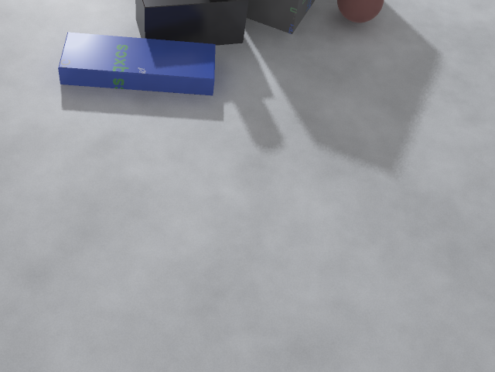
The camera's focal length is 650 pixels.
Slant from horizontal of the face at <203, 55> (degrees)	0
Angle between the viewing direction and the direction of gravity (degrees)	41
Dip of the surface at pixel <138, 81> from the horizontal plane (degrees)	90
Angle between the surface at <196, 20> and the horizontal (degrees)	90
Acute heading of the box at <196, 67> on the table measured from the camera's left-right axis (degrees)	1
